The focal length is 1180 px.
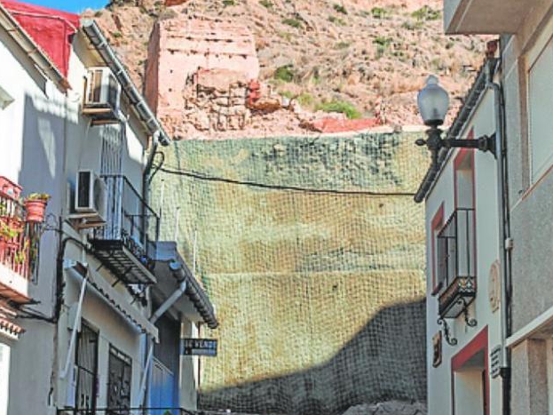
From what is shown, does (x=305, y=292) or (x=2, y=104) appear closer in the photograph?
(x=2, y=104)

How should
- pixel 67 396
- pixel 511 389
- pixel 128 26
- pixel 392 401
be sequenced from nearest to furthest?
pixel 511 389
pixel 67 396
pixel 392 401
pixel 128 26

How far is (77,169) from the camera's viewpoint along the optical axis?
1644 cm

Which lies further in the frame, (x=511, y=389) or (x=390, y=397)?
(x=390, y=397)

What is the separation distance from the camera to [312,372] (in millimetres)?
37894

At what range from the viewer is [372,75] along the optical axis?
6852cm

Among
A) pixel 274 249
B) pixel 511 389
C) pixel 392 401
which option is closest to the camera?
pixel 511 389

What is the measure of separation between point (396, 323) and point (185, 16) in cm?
3586

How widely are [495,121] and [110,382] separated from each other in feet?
25.2

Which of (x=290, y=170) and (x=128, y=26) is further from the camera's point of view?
(x=128, y=26)

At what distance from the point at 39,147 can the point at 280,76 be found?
5489 centimetres

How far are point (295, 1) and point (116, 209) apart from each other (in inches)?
2473

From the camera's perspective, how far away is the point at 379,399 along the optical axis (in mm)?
36130

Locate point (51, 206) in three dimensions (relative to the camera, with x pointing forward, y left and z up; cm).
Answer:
(1522, 289, 1)

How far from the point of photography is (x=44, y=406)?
48.2 ft

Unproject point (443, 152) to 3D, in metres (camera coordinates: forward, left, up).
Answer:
(18.23, -2.56, 0.84)

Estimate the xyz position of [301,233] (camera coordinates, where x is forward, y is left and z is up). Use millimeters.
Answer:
(43305, -909, -943)

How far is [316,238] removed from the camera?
4289cm

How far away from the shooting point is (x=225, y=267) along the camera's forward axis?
42.6 metres

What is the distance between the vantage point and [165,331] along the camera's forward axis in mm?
23734

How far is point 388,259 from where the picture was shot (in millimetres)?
41270

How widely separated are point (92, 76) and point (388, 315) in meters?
23.4

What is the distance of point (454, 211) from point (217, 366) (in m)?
22.3
